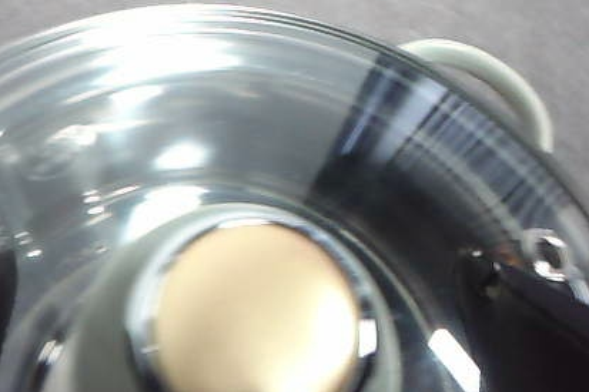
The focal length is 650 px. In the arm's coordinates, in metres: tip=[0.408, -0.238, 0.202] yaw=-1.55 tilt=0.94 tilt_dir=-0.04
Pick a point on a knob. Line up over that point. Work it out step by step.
Knob: pixel (255, 329)
Where the gripper would land: (236, 268)
Gap right in the picture ≈ 0.003 m
Gap up in the picture ≈ -0.013 m
Picture right, in the arm's axes = (cos(yaw), sin(yaw)) = (cos(-1.55), sin(-1.55)) = (0.021, -1.000)
Picture up, in the arm's axes = (-sin(yaw), cos(yaw)) = (1.000, 0.021)
Move = gap right × picture right + gap up × picture up = 0.003 × (0.021, -1.000) + (-0.013) × (1.000, 0.021) = (-0.013, -0.003) m
Target = tip + move = (0.408, -0.238) + (-0.013, -0.003) = (0.395, -0.241) m
Distance to move = √((-0.013)² + (-0.003)²) = 0.013 m
Lined up before moving (within 0.02 m)? 0.013 < 0.02, so yes
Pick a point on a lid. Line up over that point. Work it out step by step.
Lid: pixel (129, 110)
Where the gripper would land: (236, 268)
Gap right in the picture ≈ -0.033 m
Gap up in the picture ≈ 0.081 m
Picture right, in the arm's axes = (cos(yaw), sin(yaw)) = (cos(-1.55), sin(-1.55)) = (0.021, -1.000)
Picture up, in the arm's axes = (-sin(yaw), cos(yaw)) = (1.000, 0.021)
Move = gap right × picture right + gap up × picture up = -0.033 × (0.021, -1.000) + 0.081 × (1.000, 0.021) = (0.080, 0.035) m
Target = tip + move = (0.408, -0.238) + (0.080, 0.035) = (0.488, -0.203) m
Distance to move = √(0.080² + 0.035²) = 0.087 m
Lined up before moving (within 0.02 m)? 0.087 ≥ 0.02, so no
